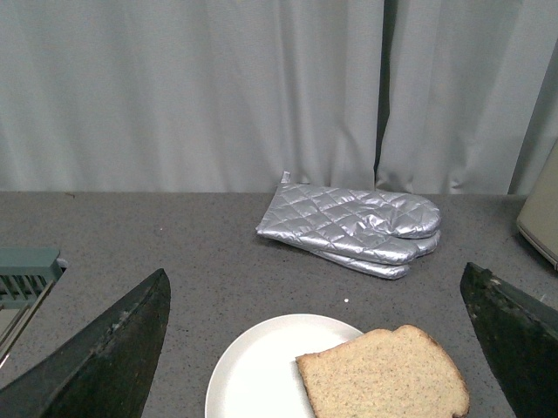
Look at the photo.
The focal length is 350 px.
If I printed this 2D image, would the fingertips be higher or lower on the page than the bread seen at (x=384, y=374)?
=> In the 2D image, the fingertips appear higher than the bread seen at (x=384, y=374).
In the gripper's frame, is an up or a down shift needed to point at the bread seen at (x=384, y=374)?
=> Move down.
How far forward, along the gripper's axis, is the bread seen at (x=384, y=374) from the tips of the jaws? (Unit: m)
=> Estimated 0.125 m.
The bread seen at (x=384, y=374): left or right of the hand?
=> It's right for the bread seen at (x=384, y=374).
